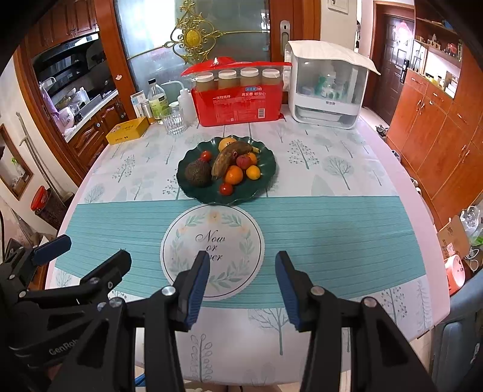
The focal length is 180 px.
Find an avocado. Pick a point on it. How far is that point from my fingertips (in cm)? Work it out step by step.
Where the fingertips would meet: at (243, 258), depth ~ 12.9 cm
Avocado: at (196, 172), depth ~ 38.5 cm
Forward = object depth - fingertip depth = 38.5 - 12.9 = 25.6 cm
Right of the fingertips ~ -9.9 cm
Down from the fingertips ~ -11.2 cm
Distance = sqrt(forward**2 + right**2 + down**2) = sqrt(25.6**2 + (-9.9)**2 + (-11.2)**2) = 29.6 cm
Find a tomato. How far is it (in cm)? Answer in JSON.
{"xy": [225, 188], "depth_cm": 39.4}
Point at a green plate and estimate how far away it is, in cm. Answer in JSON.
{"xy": [208, 195], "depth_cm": 40.8}
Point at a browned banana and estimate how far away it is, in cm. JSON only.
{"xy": [238, 147], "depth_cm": 41.5}
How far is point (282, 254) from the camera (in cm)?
11.5
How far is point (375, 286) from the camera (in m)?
0.27
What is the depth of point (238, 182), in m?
0.40
